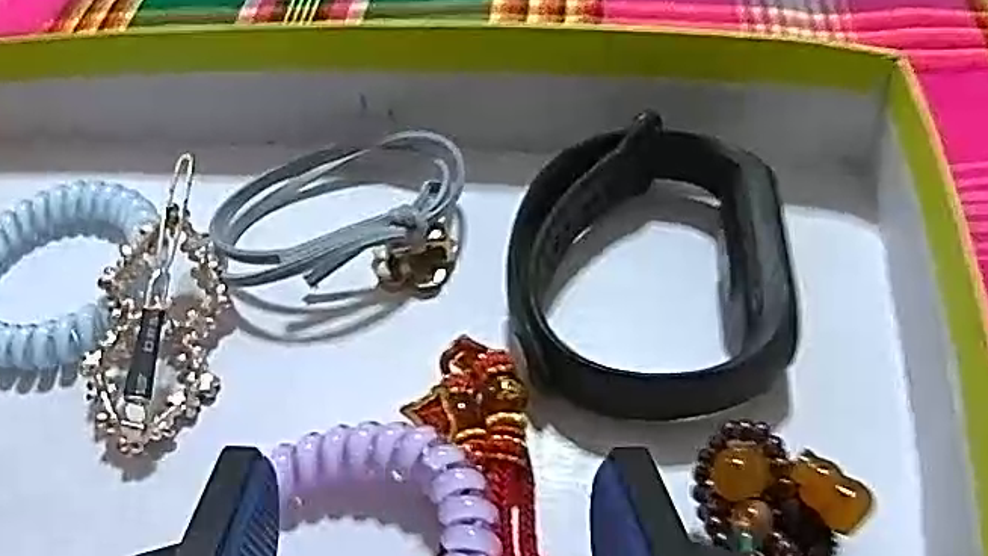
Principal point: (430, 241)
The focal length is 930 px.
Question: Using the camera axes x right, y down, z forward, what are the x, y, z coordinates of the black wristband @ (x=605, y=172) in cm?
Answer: 3.6, -1.4, 18.5

